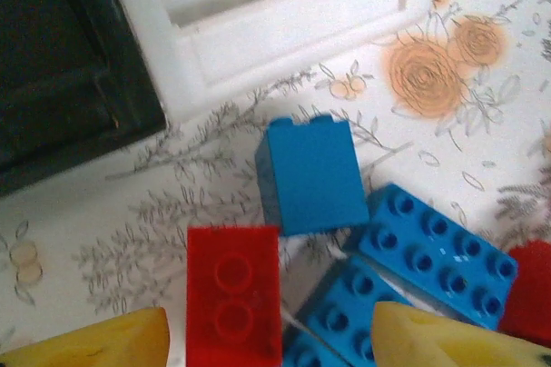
Q1. Would reaching the bins located at (270, 47) require the gripper fingertips to move farther than 5 cm in a straight line?
a. No
b. Yes
A1. b. Yes

Q2. In this image, should the gripper shift left or right to narrow the gap between itself and the red lego located at (233, 297)?
a. right
b. left
A2. b. left

Q3. To get to the red lego located at (233, 297), does the bins located at (270, 47) need to travel up or down in the frame?
a. down
b. up
A3. a. down

